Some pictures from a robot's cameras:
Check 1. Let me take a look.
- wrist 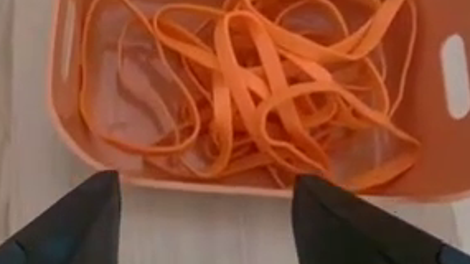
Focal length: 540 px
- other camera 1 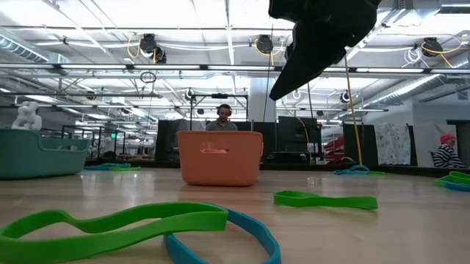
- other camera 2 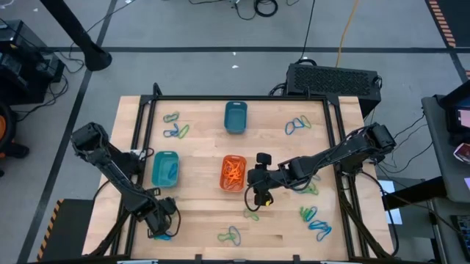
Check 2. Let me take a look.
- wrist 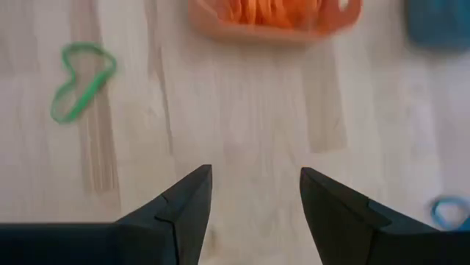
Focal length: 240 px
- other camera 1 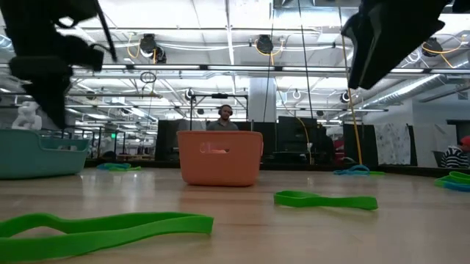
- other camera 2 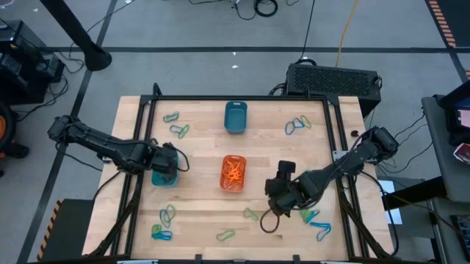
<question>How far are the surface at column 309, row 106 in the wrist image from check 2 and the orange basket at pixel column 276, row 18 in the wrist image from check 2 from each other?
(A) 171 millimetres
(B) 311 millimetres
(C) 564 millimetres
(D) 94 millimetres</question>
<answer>(D)</answer>
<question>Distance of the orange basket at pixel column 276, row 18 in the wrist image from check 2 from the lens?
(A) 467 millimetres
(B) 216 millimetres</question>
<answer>(B)</answer>
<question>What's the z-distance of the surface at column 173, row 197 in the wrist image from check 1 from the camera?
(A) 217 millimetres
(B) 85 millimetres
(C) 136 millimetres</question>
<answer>(A)</answer>
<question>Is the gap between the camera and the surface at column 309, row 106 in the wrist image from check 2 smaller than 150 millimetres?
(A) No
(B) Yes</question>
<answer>(A)</answer>
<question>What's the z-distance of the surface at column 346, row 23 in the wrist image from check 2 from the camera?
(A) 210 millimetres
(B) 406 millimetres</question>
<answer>(A)</answer>
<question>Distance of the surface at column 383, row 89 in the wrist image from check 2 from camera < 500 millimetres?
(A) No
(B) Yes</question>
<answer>(B)</answer>
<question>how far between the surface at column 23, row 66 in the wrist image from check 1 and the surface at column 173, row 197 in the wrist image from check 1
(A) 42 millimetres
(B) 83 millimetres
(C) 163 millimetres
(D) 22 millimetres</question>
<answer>(B)</answer>
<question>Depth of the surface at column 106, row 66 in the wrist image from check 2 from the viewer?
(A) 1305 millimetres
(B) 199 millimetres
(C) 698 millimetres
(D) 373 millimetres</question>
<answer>(B)</answer>
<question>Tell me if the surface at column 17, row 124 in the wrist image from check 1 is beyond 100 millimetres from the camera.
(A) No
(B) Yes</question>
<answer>(B)</answer>
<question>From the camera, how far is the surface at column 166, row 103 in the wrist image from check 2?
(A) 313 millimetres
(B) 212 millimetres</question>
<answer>(B)</answer>
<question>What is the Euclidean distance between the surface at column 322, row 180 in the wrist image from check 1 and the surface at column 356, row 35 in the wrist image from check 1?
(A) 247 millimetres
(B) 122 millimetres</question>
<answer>(B)</answer>
